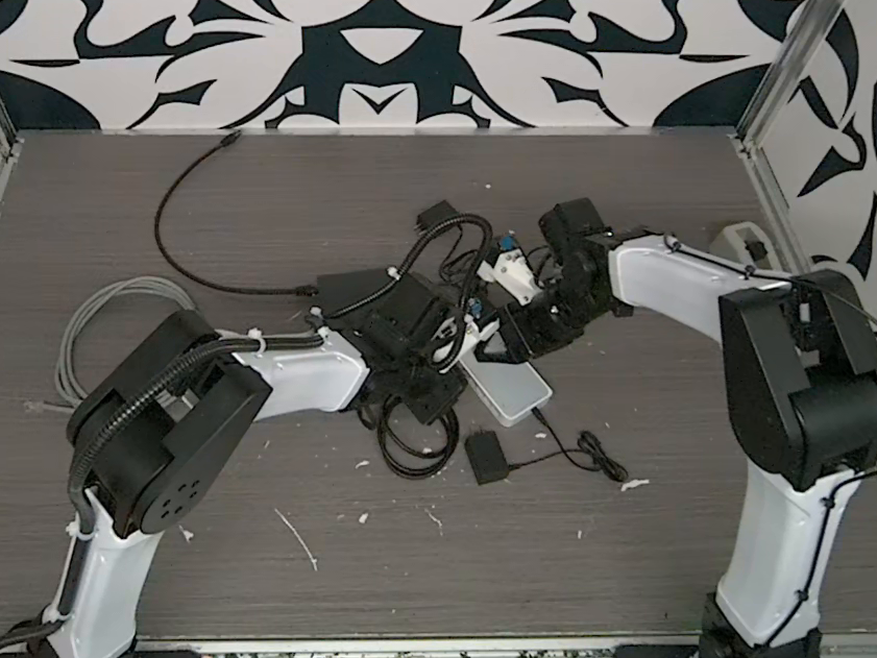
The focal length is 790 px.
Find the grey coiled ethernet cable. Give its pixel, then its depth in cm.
(84, 310), 101.6 cm
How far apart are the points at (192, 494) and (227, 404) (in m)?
0.078
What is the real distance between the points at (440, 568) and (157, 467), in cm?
44.5
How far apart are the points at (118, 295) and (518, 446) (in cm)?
53.6
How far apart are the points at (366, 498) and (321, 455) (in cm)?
7.2
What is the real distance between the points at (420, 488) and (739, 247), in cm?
53.8
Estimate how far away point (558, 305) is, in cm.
86.2
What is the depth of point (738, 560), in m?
0.656
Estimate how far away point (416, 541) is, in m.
0.855
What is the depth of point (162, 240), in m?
1.116
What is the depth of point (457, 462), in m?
0.908
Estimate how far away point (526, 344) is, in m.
0.879
